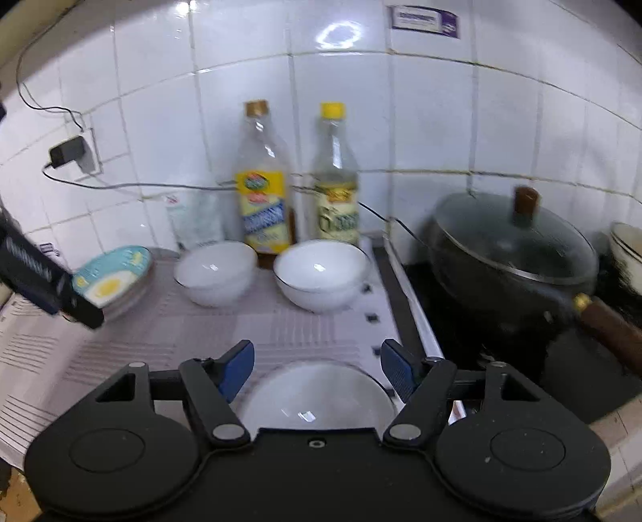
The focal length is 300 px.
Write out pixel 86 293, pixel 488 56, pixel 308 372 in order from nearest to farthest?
pixel 308 372
pixel 488 56
pixel 86 293

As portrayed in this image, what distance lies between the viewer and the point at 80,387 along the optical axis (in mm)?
278

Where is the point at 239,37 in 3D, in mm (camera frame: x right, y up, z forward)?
(-109, 352, 309)

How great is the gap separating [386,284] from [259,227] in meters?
0.200

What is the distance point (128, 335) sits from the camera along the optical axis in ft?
1.162

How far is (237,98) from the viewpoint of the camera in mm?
371

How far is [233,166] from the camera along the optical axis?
43.9cm

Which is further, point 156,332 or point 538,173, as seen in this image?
point 538,173

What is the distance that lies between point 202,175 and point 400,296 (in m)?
0.362

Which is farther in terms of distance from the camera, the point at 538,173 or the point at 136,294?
the point at 538,173

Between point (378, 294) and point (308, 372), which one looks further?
point (378, 294)

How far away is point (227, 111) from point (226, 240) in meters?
0.216

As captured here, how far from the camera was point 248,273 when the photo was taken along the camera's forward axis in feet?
1.203

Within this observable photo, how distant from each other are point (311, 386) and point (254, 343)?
5.02 inches

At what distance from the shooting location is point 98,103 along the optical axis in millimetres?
341

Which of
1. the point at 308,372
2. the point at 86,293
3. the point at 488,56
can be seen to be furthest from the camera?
the point at 86,293

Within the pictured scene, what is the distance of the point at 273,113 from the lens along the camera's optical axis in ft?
1.273

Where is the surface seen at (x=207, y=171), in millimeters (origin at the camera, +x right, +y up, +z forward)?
(-176, 180, 439)

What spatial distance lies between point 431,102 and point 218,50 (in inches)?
13.06

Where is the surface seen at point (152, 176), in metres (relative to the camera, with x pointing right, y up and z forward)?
(-0.284, 0.183, 0.437)

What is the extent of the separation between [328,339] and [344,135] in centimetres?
25.9

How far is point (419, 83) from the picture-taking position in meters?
0.354

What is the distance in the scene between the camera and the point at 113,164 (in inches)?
16.36
